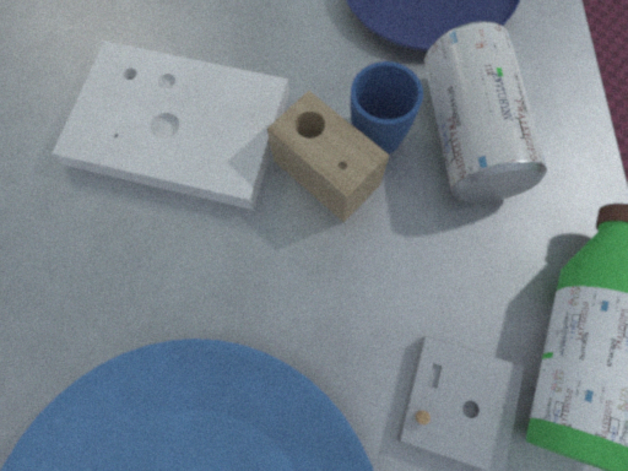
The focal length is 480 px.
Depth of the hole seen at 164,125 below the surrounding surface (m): 0.006
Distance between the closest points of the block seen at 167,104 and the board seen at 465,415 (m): 0.161
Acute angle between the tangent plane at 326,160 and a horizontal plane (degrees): 0
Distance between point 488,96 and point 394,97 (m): 0.074
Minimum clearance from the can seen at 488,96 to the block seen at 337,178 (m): 0.046
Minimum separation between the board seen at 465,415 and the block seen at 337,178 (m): 0.104
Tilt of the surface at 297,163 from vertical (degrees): 1
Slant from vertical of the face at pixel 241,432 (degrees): 90
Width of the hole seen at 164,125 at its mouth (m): 0.023
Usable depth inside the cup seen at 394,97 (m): 0.058
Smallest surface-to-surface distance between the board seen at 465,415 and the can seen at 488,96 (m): 0.105
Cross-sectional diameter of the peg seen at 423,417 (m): 0.009
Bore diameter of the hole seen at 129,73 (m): 0.011
